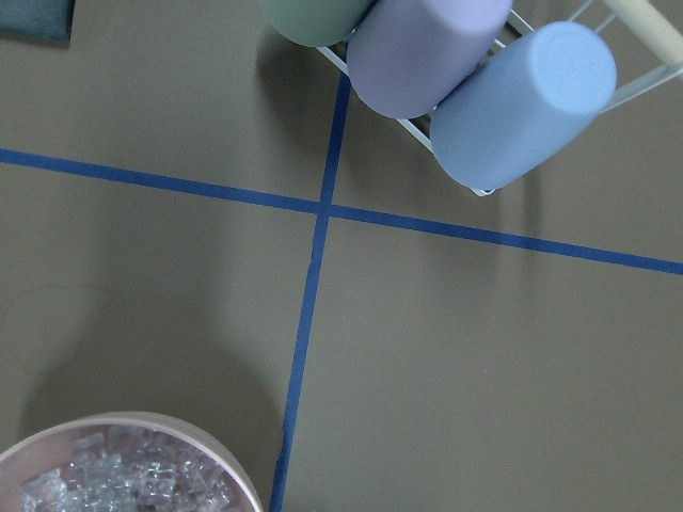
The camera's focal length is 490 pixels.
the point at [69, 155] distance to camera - 380 mm
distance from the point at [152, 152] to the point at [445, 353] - 287 mm
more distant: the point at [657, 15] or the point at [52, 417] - the point at [52, 417]
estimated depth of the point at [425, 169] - 407 mm
